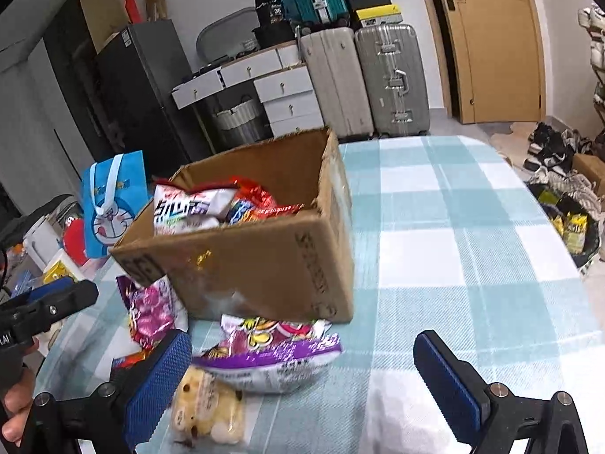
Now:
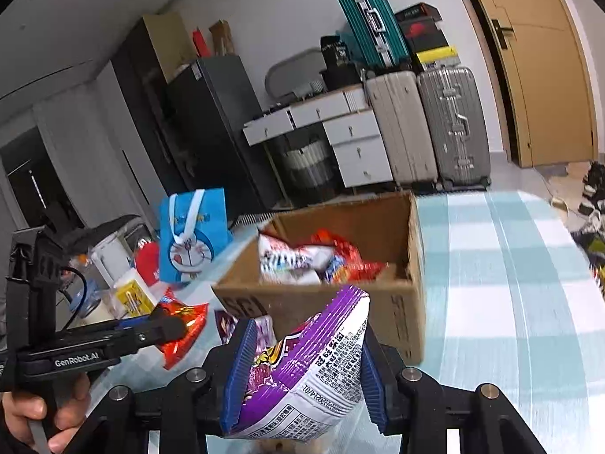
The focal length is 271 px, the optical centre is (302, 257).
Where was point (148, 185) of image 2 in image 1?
[81, 163]
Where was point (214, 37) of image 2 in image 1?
[147, 2]
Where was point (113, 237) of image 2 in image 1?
[43, 219]
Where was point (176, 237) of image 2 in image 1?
[98, 208]
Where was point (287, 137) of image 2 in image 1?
[217, 98]
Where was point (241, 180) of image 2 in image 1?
[173, 148]
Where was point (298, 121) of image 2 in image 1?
[228, 81]
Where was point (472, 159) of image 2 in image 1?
[410, 113]
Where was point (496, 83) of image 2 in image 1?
[440, 43]
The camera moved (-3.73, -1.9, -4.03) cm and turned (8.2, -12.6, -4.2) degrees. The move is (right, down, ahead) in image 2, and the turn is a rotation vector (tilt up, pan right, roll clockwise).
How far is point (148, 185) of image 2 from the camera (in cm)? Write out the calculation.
In image 1: (81, 163)
Lens distortion: too large to triangulate
Depth by eye ≈ 309.6 cm
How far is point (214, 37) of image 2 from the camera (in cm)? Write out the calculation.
In image 1: (147, 2)
Lens distortion: too large to triangulate
Depth by eye ≈ 195.2 cm
